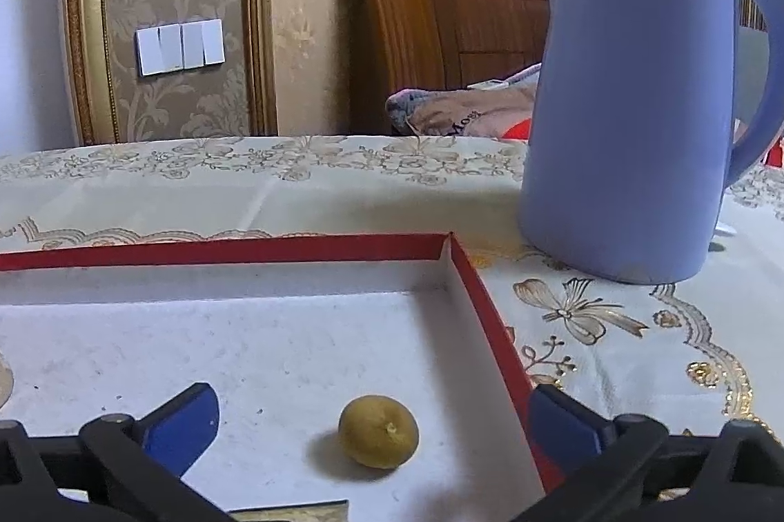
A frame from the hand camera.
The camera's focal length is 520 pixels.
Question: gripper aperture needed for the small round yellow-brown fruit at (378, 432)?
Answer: About 29 mm

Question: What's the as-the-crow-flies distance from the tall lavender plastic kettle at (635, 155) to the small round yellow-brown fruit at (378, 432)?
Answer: About 224 mm

